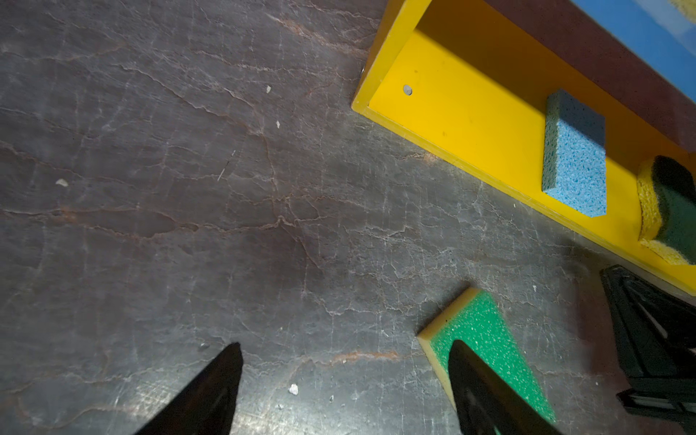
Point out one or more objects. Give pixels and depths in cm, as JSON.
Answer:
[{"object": "light blue sponge", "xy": [573, 158], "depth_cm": 26.0}, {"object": "bright green sponge", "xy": [486, 336], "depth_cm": 19.6}]

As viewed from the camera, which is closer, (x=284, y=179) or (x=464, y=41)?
(x=284, y=179)

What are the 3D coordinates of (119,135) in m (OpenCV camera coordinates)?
(-0.149, -0.050, 0.162)

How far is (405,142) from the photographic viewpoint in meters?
0.23

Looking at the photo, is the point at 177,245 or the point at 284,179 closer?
the point at 177,245

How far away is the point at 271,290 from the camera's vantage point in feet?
0.57

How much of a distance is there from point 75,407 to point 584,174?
0.44m

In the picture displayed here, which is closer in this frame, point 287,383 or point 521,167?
point 287,383

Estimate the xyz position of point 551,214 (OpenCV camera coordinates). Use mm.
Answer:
(223, -2, 265)

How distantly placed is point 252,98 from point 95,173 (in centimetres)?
11.2

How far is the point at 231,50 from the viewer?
0.642 feet

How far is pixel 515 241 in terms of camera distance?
0.25 metres

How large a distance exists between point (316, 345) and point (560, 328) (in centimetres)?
25.0

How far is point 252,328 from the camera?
16.5cm

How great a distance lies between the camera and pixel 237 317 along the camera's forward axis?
0.537 ft

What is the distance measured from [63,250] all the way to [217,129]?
0.11m

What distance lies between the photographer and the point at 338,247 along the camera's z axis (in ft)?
0.63

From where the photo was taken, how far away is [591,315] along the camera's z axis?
26.4cm
